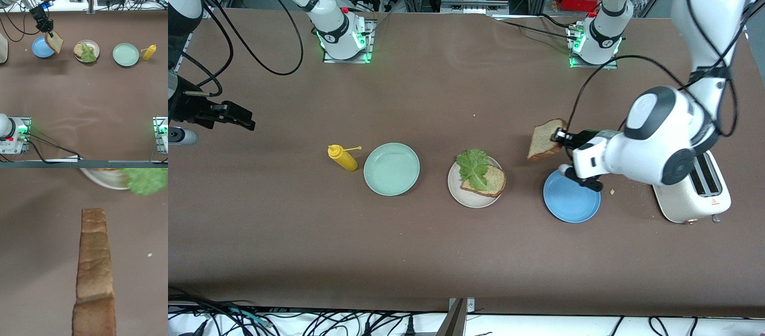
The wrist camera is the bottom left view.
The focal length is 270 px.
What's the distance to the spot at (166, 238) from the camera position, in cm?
53.9 cm
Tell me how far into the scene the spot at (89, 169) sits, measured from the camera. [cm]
37.8 cm
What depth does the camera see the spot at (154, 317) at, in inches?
25.4 in
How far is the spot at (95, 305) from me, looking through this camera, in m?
0.117 m
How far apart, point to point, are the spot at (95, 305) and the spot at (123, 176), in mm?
332 mm
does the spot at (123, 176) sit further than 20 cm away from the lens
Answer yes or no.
Yes
